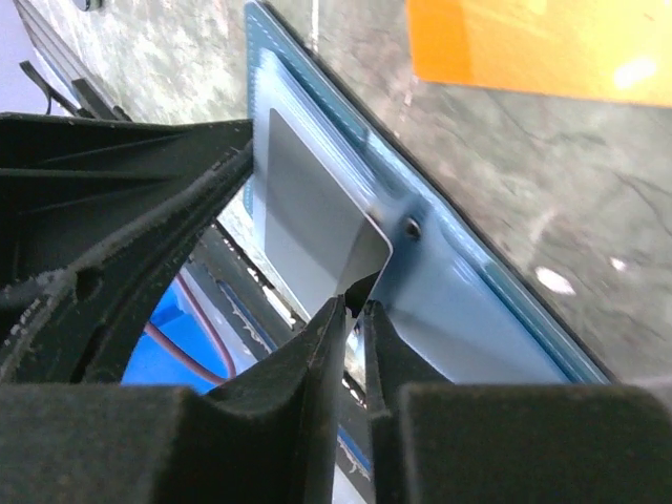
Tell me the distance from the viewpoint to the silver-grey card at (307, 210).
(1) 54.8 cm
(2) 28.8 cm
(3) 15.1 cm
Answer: 3
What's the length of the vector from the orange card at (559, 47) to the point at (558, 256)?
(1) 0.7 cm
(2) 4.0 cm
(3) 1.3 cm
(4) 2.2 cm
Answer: 2
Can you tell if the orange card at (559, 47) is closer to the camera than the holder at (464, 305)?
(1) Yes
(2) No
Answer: 1
